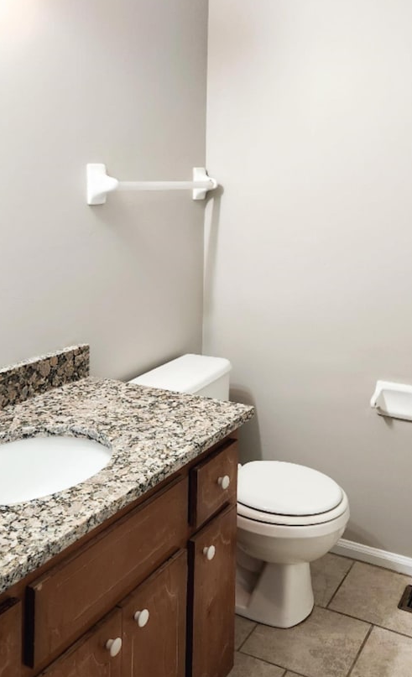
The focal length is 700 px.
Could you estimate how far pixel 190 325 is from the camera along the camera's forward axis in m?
2.73

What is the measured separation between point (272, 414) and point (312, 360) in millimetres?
283

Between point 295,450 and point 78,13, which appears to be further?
point 295,450

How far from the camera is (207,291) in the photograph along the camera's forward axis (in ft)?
9.17

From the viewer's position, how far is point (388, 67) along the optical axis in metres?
2.30

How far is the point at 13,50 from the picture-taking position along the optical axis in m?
1.70

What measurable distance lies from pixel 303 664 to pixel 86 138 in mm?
1651

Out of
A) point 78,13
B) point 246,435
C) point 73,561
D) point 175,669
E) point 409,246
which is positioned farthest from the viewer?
point 246,435

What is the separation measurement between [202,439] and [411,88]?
1.43 m

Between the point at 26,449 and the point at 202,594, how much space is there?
55 cm

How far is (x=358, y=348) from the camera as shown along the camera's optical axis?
2517 mm

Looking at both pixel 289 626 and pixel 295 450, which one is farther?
pixel 295 450

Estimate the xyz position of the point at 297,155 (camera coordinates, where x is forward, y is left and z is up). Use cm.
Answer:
(252, -33, 66)

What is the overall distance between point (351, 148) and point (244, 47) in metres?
0.56

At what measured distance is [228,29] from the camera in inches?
101

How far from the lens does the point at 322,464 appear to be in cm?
268

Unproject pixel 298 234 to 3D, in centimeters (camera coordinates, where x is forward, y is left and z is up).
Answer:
(256, -34, 38)

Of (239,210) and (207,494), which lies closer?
(207,494)

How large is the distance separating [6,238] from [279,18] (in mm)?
1361

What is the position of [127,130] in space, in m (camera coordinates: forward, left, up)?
(2.18, 0.24, 0.65)

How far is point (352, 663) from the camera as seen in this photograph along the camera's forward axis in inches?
82.4

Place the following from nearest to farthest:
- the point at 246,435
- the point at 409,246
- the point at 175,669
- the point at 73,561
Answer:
the point at 73,561
the point at 175,669
the point at 409,246
the point at 246,435

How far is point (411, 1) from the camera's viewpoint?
2.22 metres
